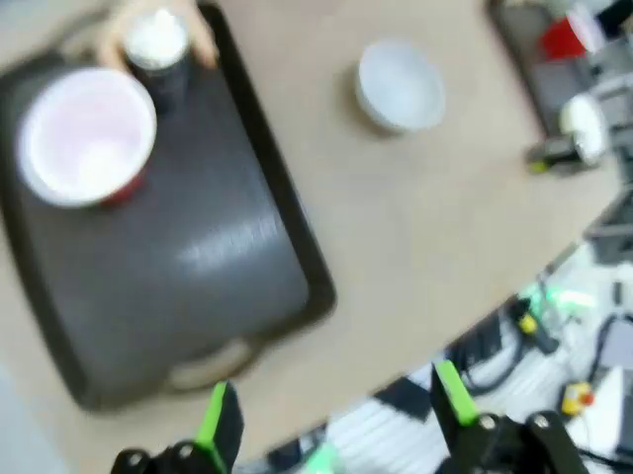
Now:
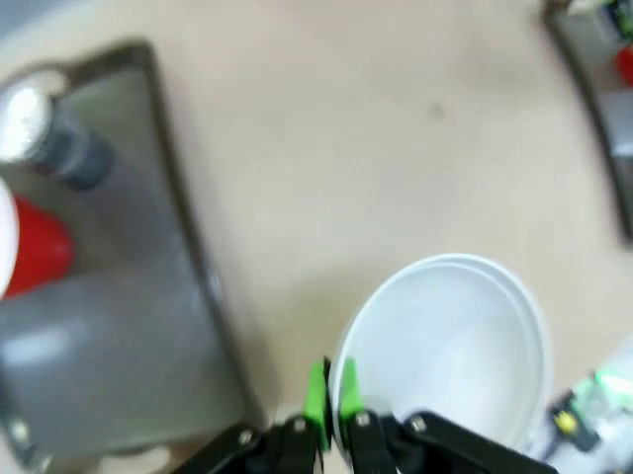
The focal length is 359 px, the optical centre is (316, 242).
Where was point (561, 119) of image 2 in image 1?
[501, 78]
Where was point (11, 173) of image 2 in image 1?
hidden
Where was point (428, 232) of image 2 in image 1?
[422, 149]
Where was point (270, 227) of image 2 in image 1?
[319, 141]
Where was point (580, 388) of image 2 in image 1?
[535, 297]
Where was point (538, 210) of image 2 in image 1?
[491, 139]
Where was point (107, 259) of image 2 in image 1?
[186, 168]
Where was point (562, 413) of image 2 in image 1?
[523, 317]
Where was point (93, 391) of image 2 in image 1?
[169, 296]
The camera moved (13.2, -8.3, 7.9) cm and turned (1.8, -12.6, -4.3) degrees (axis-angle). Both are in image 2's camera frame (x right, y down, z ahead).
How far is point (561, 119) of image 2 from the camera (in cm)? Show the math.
Same point in image 1: (501, 78)
Lens distortion: too large to triangulate
Depth by eye ≈ 35.0 cm
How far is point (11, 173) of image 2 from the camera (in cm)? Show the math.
Same point in image 1: hidden, so can't triangulate
Depth by eye ≈ 25.6 cm
